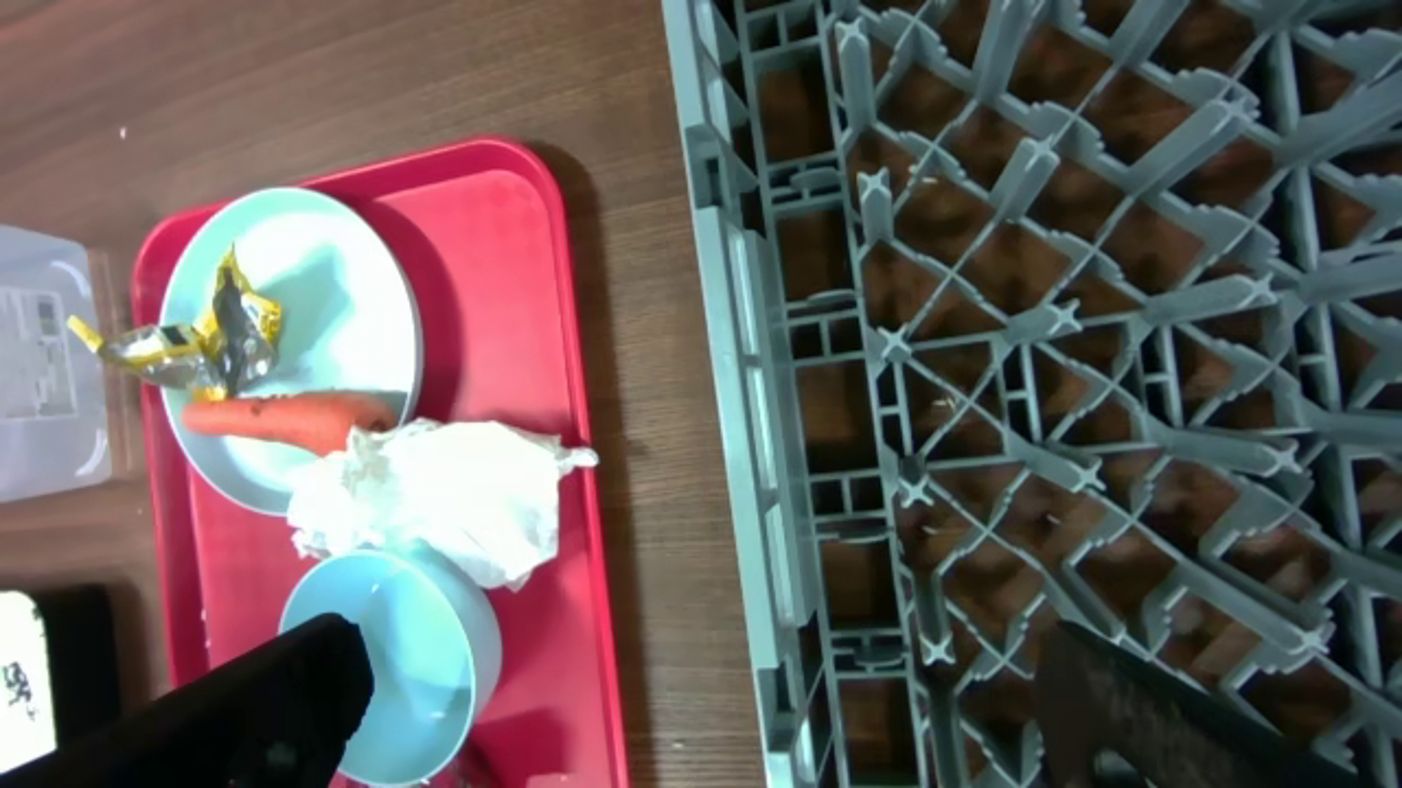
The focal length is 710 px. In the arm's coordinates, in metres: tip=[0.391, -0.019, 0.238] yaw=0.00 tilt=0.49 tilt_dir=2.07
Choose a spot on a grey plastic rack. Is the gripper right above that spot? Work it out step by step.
Grey plastic rack: at (1262, 605)
Where the gripper would land: (824, 470)
Offset right in the picture: about 0.148 m
Offset up in the picture: about -0.034 m
Picture right, in the arm's axes = (cos(yaw), sin(yaw)) = (cos(0.00), sin(0.00)) = (1.000, 0.000)
Picture up, in the arm's axes = (-sin(yaw), cos(yaw)) = (0.000, 1.000)
Move = offset right * picture right + offset up * picture up = 0.148 * (1.000, 0.000) + (-0.034) * (0.000, 1.000) = (0.148, -0.034) m
Target = tip + move = (0.391, -0.019) + (0.148, -0.034) = (0.539, -0.053) m
Length of the move = sqrt(0.148^2 + (-0.034)^2) = 0.152 m
Lined up (within 0.02 m)? 0.152 >= 0.02, so no
